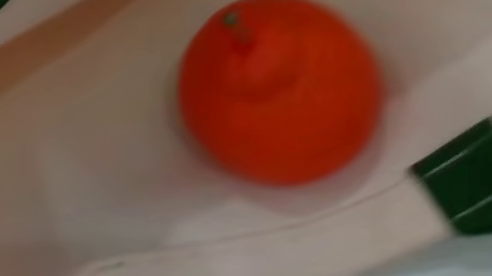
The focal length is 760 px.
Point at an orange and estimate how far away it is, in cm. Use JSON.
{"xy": [280, 86], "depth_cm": 30.2}
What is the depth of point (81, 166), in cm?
35.0
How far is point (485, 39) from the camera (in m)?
0.360
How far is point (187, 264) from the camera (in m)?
0.313
